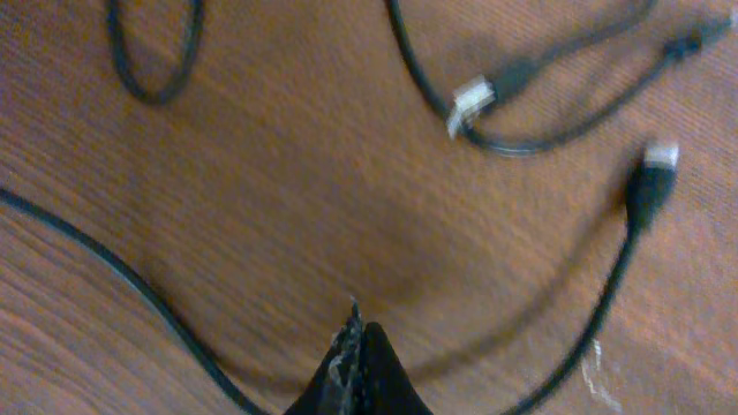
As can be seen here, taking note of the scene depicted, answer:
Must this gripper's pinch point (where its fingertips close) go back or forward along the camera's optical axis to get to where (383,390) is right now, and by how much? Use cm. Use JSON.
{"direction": "back", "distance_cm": 3.3}

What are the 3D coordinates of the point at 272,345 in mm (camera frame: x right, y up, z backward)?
(-28, -40, -108)

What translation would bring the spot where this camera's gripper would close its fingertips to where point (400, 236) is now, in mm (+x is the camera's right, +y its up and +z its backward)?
(10, 25, -18)

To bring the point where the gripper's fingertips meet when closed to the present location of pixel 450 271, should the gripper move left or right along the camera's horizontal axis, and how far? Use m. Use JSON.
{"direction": "right", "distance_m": 0.025}

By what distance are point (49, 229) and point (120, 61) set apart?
5.7cm

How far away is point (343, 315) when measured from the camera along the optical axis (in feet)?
0.360

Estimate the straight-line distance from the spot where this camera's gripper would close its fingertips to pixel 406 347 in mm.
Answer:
19

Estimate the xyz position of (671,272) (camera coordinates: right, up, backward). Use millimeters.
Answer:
(91, -20, -112)

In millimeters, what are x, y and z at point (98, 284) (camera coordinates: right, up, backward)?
(-81, -23, -111)

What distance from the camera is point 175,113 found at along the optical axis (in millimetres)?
119

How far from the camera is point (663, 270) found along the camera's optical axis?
112mm

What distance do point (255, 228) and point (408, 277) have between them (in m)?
0.048

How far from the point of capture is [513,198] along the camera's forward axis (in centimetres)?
11.5

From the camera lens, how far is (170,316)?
108 mm

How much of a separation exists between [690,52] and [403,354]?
134mm

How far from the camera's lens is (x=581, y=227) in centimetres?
11.4

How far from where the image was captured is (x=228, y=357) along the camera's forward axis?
108 mm

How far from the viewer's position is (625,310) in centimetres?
11.0

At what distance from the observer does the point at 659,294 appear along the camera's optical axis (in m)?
0.111

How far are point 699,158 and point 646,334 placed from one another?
5.9 cm

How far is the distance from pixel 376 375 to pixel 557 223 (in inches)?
3.07

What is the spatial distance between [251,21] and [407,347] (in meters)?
0.115
